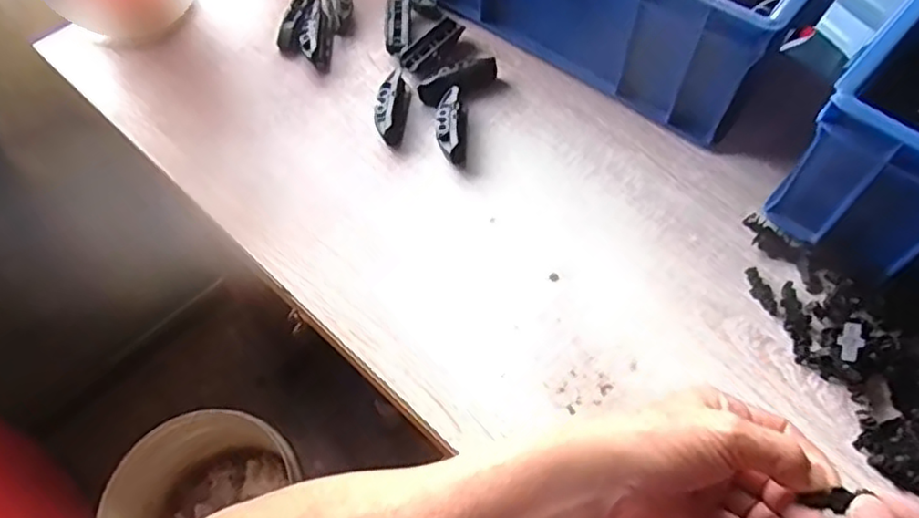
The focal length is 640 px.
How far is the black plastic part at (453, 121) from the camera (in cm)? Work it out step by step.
Edges: (454, 85), (452, 163)
Physical size ~ 6.2 cm
Size in pixels = sqrt((454 - 452)**2 + (163 - 85)**2) = 78 px
Distance = focal length * physical size / size in pixels = 640 * 6.2 / 78 = 50.9 cm
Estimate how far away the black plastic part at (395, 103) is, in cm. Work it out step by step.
Edges: (400, 69), (384, 143)
Physical size ~ 6.1 cm
Size in pixels = sqrt((400 - 384)**2 + (143 - 69)**2) = 76 px
Distance = focal length * physical size / size in pixels = 640 * 6.1 / 76 = 51.4 cm
